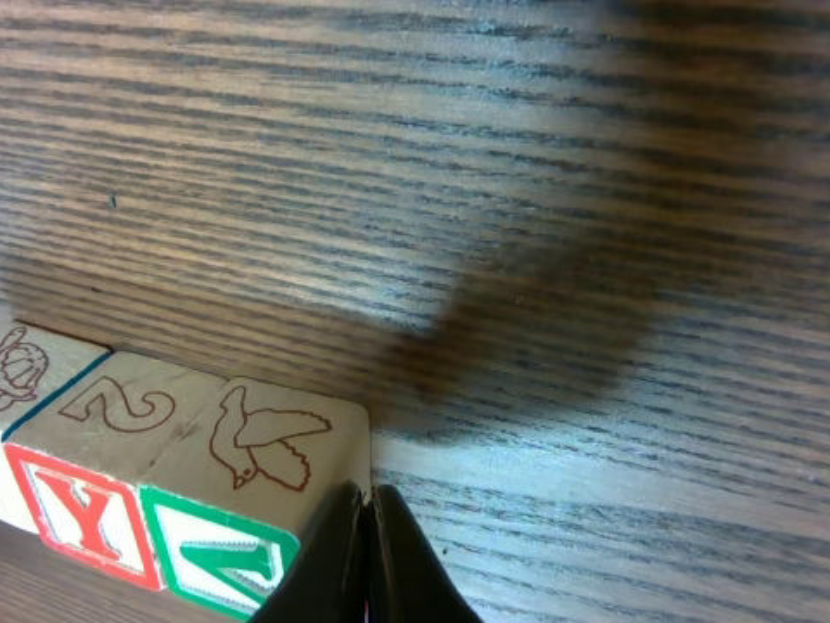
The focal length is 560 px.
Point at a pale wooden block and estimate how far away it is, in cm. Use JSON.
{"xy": [89, 443], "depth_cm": 9.8}
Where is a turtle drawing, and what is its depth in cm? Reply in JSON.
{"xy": [9, 371], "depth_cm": 11.4}
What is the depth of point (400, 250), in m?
0.086
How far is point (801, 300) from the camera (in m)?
0.070
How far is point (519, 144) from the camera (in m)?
0.073
